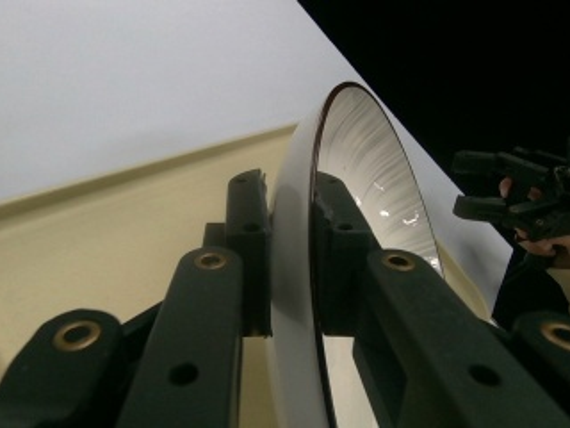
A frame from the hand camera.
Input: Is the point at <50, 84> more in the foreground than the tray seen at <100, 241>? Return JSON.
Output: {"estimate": false}
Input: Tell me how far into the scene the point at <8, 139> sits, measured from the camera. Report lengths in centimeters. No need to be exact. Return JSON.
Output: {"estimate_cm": 21}
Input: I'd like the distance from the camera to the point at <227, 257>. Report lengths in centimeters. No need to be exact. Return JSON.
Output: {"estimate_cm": 8}
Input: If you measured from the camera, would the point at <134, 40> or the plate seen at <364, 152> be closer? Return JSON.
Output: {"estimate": "plate seen at <364, 152>"}
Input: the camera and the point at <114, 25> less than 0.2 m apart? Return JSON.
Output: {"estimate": false}
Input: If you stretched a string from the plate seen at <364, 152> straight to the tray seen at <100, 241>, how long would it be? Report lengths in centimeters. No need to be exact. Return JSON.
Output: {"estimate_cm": 15}
